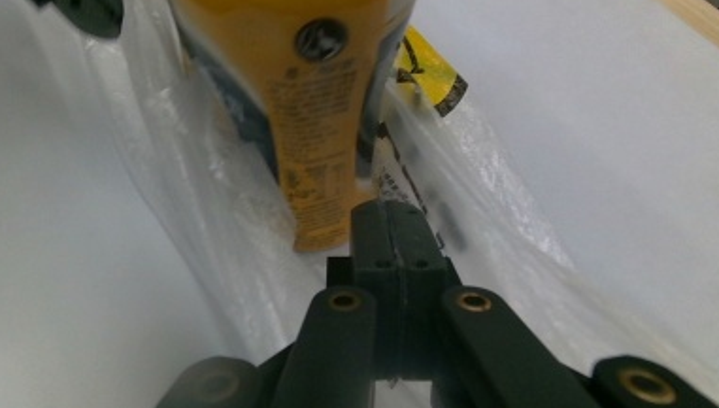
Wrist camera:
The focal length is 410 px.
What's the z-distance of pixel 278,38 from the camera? around 7.8 centimetres
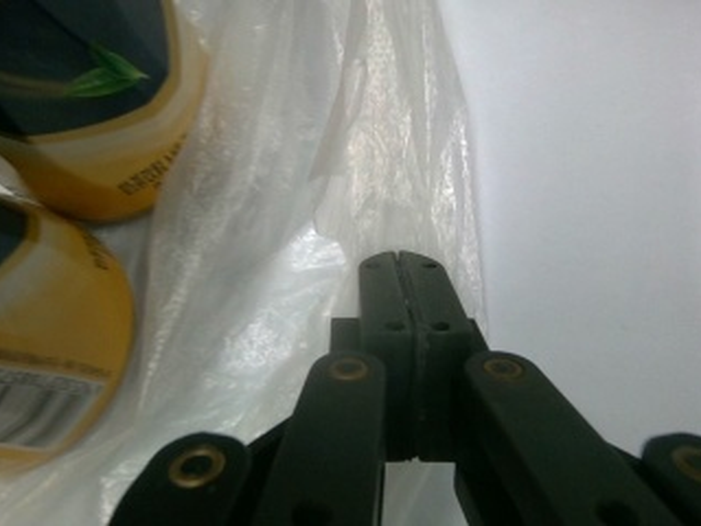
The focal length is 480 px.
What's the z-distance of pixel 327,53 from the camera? around 12.2 centimetres
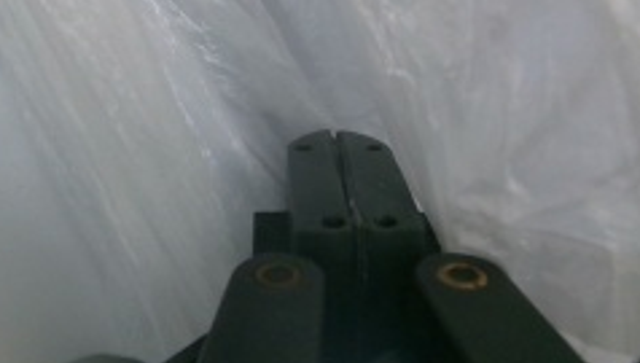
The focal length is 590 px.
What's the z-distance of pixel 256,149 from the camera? around 12.0 centimetres
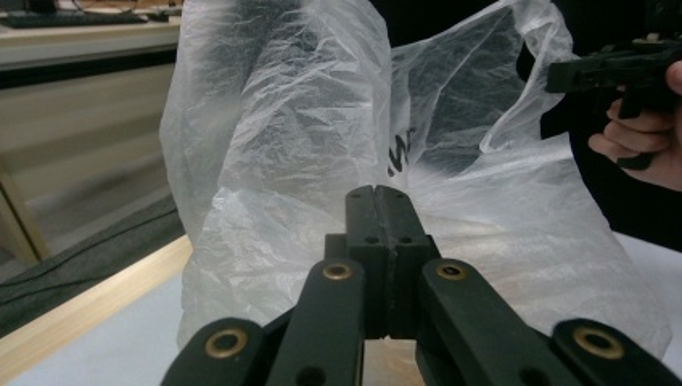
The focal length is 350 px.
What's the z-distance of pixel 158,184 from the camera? around 185.6 centimetres
